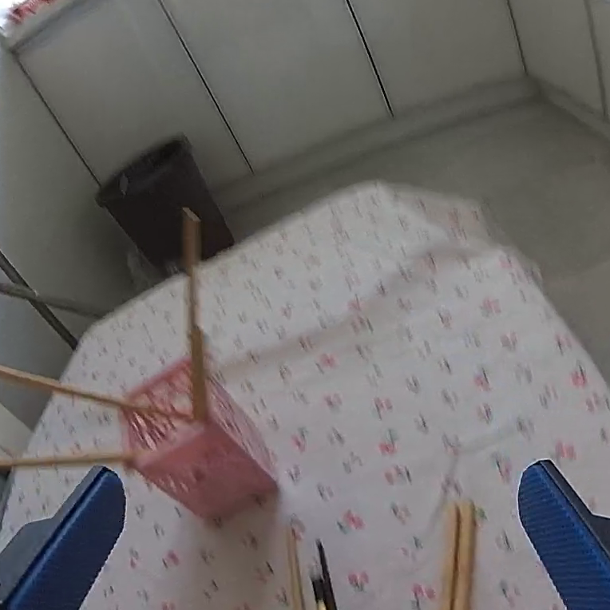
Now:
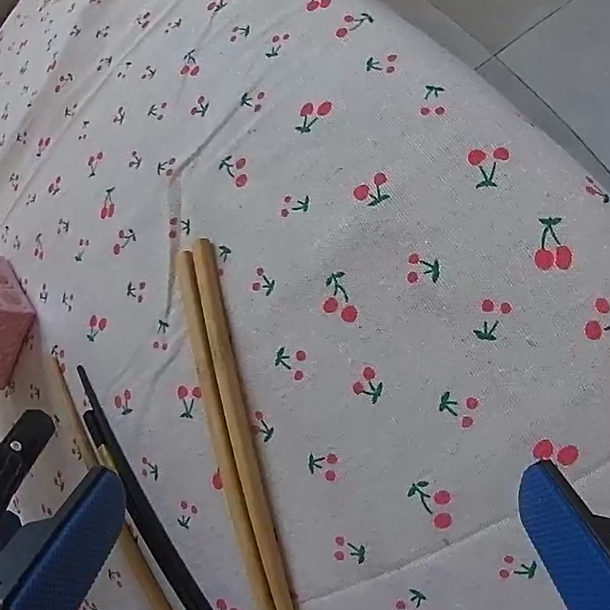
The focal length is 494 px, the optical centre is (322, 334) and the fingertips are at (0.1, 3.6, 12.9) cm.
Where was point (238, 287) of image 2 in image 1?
[486, 540]
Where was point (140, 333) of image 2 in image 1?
[393, 541]
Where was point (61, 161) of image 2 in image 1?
[344, 386]
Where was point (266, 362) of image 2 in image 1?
[490, 589]
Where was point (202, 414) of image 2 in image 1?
[432, 609]
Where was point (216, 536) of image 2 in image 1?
out of view
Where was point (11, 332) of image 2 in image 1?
[247, 485]
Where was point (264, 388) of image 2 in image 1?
[484, 604]
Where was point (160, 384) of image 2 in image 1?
[400, 581]
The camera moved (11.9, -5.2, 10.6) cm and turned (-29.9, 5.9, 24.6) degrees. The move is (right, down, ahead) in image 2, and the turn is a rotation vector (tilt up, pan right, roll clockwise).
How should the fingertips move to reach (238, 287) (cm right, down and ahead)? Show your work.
In image 1: (486, 540)
Lens distortion: too large to triangulate
Depth ≈ 19.9 cm
Right of the camera = (x − centre x) × depth ÷ focal length = (238 − 322) × 19.9 ÷ 494 = -3.4 cm
Down from the camera = (y − centre y) × depth ÷ focal length = (287 − 334) × 19.9 ÷ 494 = -1.9 cm
From the fingertips = (right, down, depth) − fingertips = (-3.4, -1.9, 19.9) − (0.1, 3.6, 12.9) = (-3.5, -5.5, 7.0) cm
Between the fingers? no
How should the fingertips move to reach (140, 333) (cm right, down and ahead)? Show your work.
In image 1: (393, 541)
Lens distortion: too large to triangulate
Depth ≈ 22.4 cm
Right of the camera ≈ -8.7 cm
Down from the camera ≈ -0.1 cm
From the fingertips = (right, down, depth) − fingertips = (-8.7, -0.1, 22.4) − (0.1, 3.6, 12.9) = (-8.8, -3.7, 9.5) cm
Between the fingers? no
